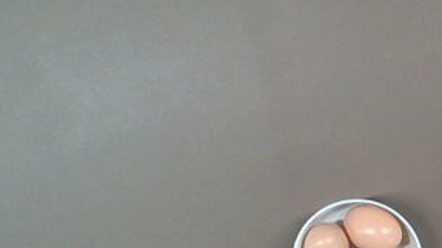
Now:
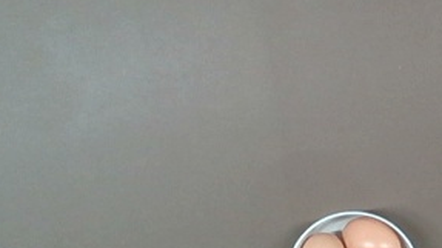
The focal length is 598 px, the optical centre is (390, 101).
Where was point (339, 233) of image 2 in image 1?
[340, 222]
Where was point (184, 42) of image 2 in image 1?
[173, 47]
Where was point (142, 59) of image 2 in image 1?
[134, 67]
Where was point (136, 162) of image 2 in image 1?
[136, 169]
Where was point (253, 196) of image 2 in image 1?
[253, 193]
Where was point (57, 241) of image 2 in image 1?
out of view
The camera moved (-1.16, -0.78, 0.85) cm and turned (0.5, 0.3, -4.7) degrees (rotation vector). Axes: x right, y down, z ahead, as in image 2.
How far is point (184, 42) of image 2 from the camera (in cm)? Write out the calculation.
Same point in image 1: (173, 47)
Lens distortion: small
With the camera's turn undone = (173, 47) rotated by (-0.5, -0.3, 4.7) degrees = (175, 34)
Disparity in x = 175 - 184 = -9 px, too small to triangulate
Depth by eye ≈ 57.6 cm
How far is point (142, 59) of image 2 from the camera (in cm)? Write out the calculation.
Same point in image 1: (134, 67)
Lens distortion: small
With the camera's turn undone = (134, 67) rotated by (-0.5, -0.3, 4.7) degrees = (134, 51)
Disparity in x = 134 - 142 = -8 px, too small to triangulate
Depth by eye ≈ 57.6 cm
